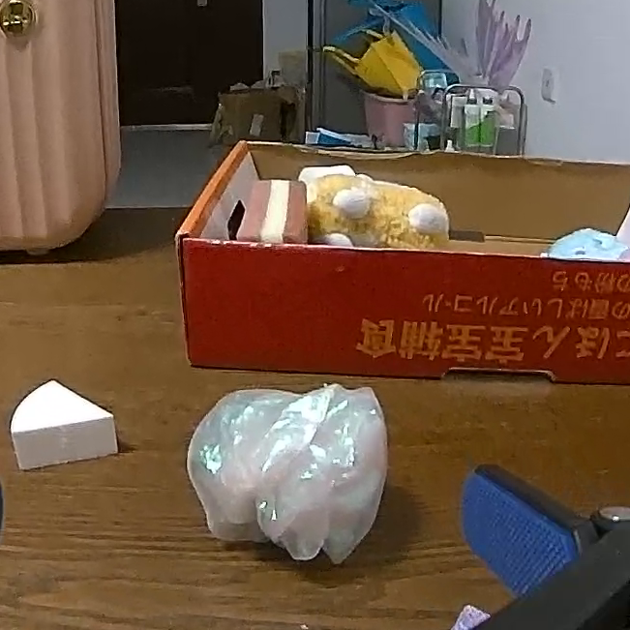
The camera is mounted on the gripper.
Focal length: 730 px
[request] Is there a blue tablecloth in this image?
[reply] No
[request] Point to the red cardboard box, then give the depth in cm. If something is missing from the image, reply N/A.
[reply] (481, 320), 34.1 centimetres
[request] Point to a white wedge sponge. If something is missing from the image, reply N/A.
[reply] (62, 427)
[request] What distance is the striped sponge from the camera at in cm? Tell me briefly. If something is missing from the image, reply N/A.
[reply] It's roughly 38.2 centimetres from the lens.
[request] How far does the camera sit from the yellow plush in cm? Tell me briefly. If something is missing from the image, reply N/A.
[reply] It's about 44.6 centimetres away.
